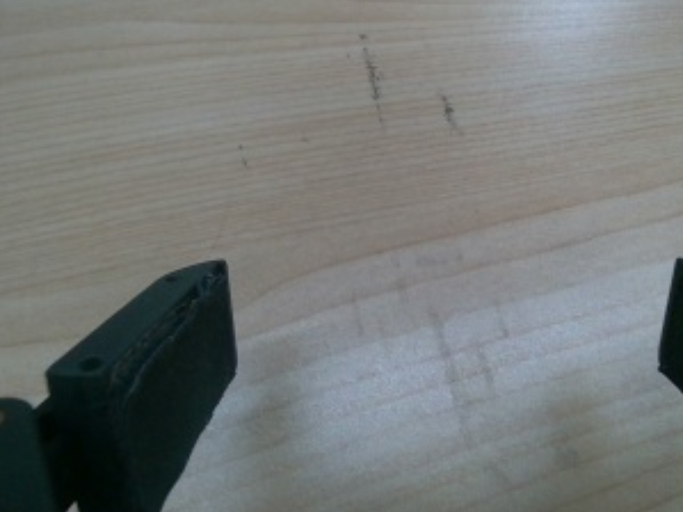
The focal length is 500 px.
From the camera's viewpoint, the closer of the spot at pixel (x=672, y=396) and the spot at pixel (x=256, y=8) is the spot at pixel (x=672, y=396).
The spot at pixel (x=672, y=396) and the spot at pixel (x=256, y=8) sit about 0.18 meters from each other.
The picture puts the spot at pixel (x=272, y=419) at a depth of 0.12 meters.
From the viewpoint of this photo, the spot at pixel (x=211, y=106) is 0.16 meters away.
